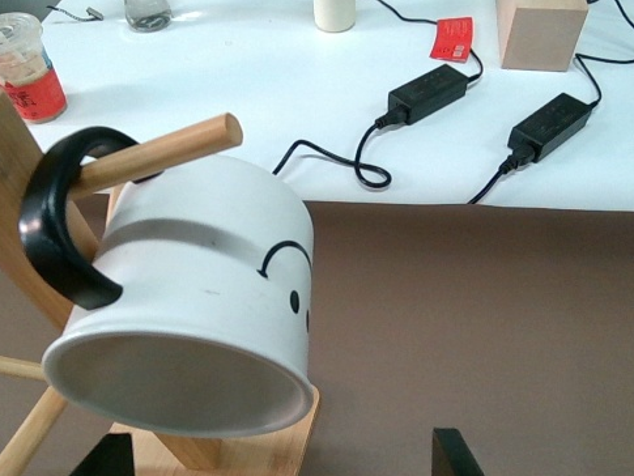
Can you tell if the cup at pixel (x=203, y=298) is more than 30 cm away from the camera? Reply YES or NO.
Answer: NO
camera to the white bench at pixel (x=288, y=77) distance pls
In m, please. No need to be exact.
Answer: 0.75 m
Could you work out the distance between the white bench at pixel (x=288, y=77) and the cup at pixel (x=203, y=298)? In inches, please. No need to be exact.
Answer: 25 in
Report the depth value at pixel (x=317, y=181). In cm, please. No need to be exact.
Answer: 61 cm
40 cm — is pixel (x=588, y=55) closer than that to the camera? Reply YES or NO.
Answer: NO
